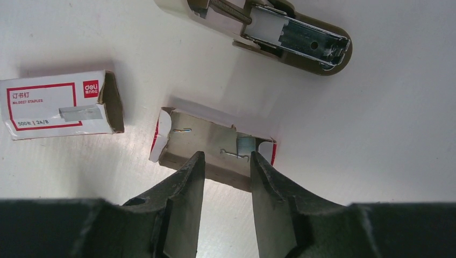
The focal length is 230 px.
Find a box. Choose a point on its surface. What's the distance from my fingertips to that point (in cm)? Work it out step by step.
Where the fingertips would meet: at (227, 155), depth ≈ 14.9 cm
Box: at (64, 105), depth ≈ 13.6 cm
Forward = object depth − fingertip depth = 13.6 − 14.9 = -1.3 cm
Right of the fingertips ≈ -9.7 cm
Down from the fingertips ≈ -3.1 cm
Total distance = √(forward² + right² + down²) = √((-1.3)² + (-9.7)² + (-3.1)²) = 10.3 cm
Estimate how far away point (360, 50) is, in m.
0.135
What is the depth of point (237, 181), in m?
0.160
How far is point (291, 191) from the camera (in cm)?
8.4
